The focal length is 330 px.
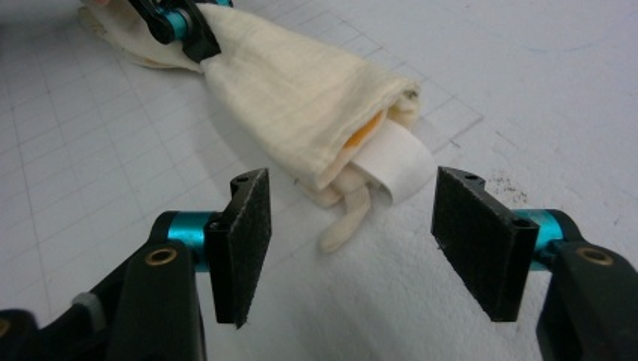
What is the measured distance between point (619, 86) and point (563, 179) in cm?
7.2

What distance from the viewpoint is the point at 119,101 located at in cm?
20.4

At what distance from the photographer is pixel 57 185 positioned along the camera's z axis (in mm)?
172

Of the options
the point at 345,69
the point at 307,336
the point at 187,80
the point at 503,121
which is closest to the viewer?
the point at 307,336

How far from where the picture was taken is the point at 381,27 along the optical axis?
0.708 ft

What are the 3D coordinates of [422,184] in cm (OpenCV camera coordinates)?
(4.6, 0.2, 14.6)

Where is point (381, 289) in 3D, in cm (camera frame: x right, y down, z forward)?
(2.4, 4.2, 12.6)

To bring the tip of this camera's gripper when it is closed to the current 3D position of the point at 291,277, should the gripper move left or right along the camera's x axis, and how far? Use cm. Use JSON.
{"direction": "left", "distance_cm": 2.0}

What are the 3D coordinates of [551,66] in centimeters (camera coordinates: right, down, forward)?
(12.9, -6.3, 18.0)

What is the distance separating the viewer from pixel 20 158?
0.609 feet

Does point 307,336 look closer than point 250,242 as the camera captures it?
No

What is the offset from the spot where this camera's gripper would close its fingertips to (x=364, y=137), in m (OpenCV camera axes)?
(0.009, -0.023, 0.013)

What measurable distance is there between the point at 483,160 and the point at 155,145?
6.68 inches

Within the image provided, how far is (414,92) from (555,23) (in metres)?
0.137

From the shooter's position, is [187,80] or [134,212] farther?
[187,80]

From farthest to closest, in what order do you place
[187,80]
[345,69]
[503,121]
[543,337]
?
1. [187,80]
2. [503,121]
3. [345,69]
4. [543,337]

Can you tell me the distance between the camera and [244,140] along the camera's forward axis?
0.575 feet

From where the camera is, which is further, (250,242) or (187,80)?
(187,80)

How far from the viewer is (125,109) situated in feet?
0.654

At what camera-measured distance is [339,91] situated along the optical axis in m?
0.136

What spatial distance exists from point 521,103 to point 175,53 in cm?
20.2

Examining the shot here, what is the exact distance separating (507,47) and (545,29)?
30 mm

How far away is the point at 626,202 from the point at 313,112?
134 millimetres

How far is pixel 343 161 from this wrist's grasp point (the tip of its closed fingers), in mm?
27

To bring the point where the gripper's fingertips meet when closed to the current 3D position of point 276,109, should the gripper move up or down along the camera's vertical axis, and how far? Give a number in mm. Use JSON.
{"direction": "up", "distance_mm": 39}

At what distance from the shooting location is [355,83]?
134mm

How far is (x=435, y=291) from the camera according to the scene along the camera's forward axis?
0.406 feet
